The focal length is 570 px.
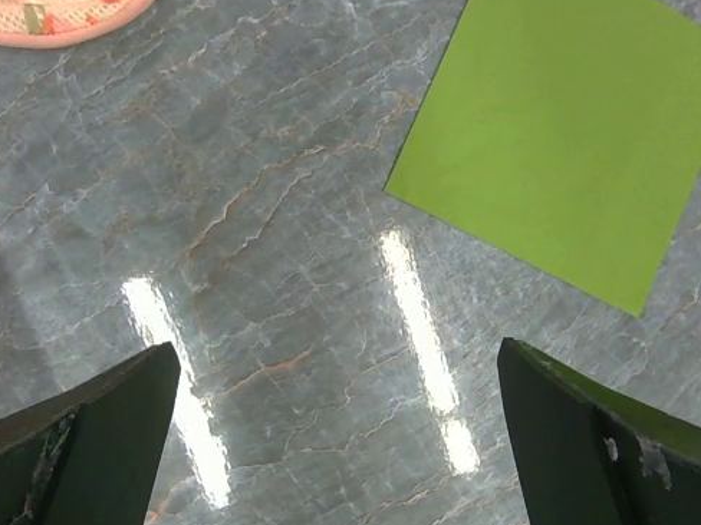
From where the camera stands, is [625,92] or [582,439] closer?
[582,439]

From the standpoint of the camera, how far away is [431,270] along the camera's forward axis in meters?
0.360

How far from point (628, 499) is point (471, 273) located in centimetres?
28.7

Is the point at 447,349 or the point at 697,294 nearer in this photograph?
the point at 447,349

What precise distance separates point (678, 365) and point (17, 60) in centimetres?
46.6

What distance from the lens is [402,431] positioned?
0.361 m

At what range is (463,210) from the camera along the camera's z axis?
0.361 metres

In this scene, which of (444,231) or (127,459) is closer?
(127,459)

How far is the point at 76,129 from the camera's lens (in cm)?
31.0

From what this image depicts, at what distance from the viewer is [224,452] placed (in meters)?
0.336

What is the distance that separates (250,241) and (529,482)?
0.239 metres

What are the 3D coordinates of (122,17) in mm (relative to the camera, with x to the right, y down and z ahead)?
(-119, -127, 295)

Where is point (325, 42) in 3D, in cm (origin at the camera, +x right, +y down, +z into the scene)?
(-1.5, -13.0, 33.8)

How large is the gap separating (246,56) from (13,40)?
120 mm

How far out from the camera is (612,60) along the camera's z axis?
14.96 inches

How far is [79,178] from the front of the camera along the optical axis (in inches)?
12.26

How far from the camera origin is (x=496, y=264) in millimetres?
369

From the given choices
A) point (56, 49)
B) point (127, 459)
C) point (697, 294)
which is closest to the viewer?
point (127, 459)

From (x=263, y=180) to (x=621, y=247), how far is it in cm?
24.6

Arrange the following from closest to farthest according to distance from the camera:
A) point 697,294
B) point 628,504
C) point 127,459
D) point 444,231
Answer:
point 628,504 < point 127,459 < point 444,231 < point 697,294

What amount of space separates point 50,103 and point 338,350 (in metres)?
0.215

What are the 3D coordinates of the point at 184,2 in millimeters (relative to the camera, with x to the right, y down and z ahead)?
(-93, -147, 320)

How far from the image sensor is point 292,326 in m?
0.342
